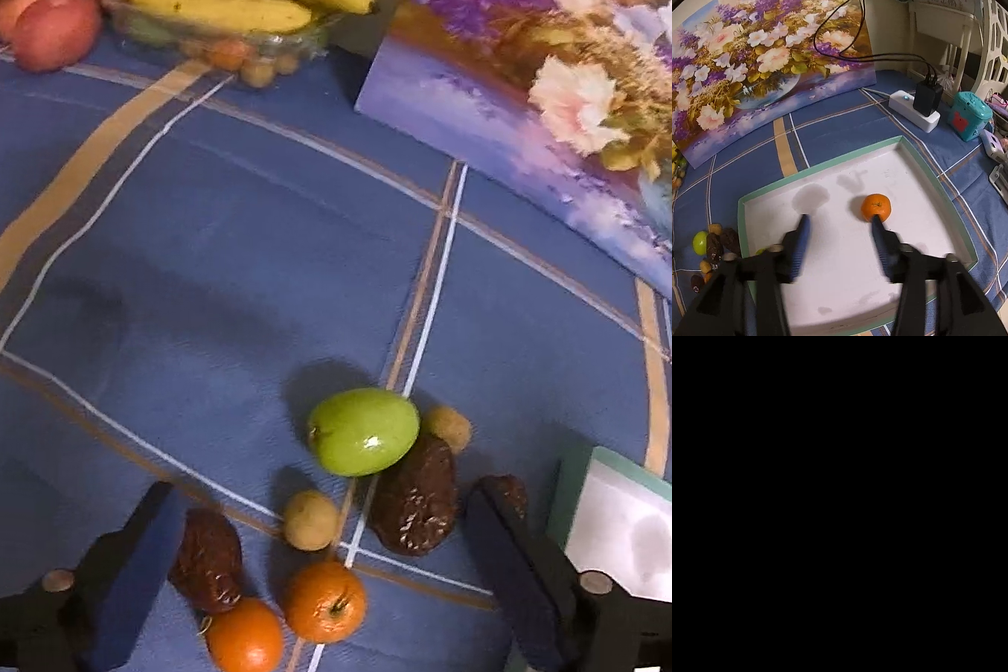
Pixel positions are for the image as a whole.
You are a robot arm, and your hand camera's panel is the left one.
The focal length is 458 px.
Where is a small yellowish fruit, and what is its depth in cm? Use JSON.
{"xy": [311, 520], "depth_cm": 18.4}
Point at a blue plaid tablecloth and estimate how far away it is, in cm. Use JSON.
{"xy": [136, 258], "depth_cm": 22.8}
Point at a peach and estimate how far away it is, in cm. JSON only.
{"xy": [47, 27], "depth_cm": 23.4}
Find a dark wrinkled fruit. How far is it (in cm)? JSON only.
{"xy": [208, 560], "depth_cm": 15.6}
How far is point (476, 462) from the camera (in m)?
0.23
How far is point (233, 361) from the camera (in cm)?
22.2
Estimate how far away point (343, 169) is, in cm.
29.0
